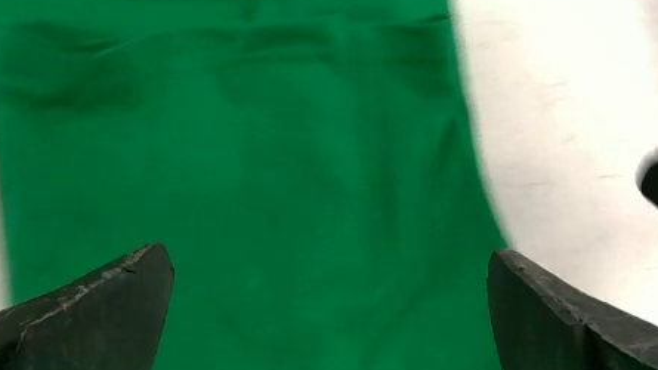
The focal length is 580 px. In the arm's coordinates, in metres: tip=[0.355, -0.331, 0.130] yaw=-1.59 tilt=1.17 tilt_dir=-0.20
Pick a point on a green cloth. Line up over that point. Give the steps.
Green cloth: at (221, 56)
Spot straight below the gripper: (235, 294)
Gap right in the image ~ -0.014 m
Gap up in the image ~ 0.106 m
Image right, in the arm's axes = (cos(yaw), sin(yaw)) = (cos(-1.59), sin(-1.59)) = (-0.019, -1.000)
Image up, in the arm's axes = (-sin(yaw), cos(yaw)) = (1.000, -0.019)
Move = gap right * image right + gap up * image up = -0.014 * (-0.019, -1.000) + 0.106 * (1.000, -0.019) = (0.106, 0.012) m
Goal = tip + move = (0.355, -0.331) + (0.106, 0.012) = (0.461, -0.319) m
Distance to move = sqrt(0.106**2 + 0.012**2) = 0.107 m
Already lined up (within 0.02 m)? 0.107 >= 0.02, so no
